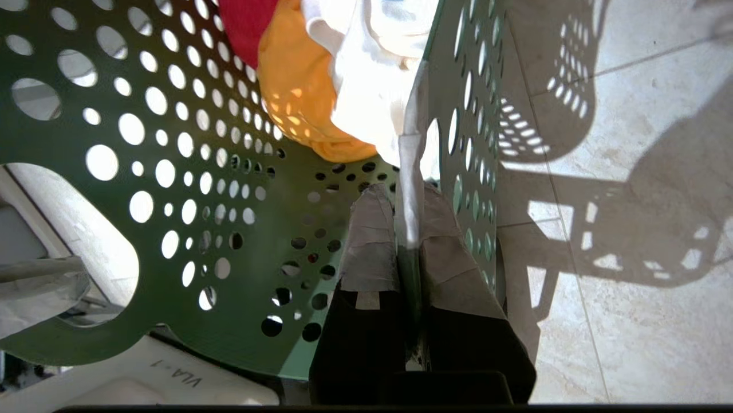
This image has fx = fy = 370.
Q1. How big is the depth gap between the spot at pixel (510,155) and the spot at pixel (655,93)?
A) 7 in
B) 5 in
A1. B

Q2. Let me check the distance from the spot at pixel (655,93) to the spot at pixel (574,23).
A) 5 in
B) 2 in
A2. A

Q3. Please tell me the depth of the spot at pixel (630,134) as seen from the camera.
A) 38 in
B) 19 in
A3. B

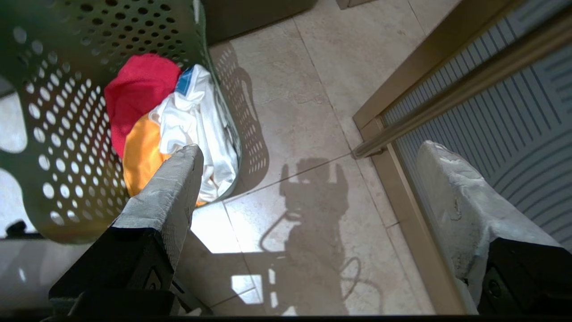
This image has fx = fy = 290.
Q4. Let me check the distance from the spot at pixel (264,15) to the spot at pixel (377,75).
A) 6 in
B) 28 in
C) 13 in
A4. C

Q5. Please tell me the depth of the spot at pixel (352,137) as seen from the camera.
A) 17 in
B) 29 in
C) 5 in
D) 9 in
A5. B

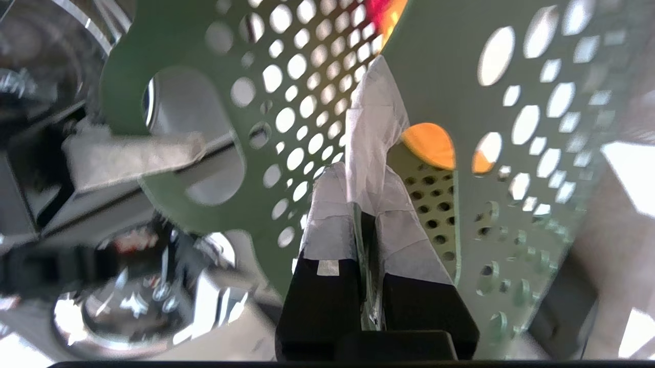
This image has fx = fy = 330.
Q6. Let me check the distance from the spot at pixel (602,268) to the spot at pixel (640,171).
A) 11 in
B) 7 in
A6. B

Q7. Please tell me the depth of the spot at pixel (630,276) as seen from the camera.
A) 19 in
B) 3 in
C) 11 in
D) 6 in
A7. A

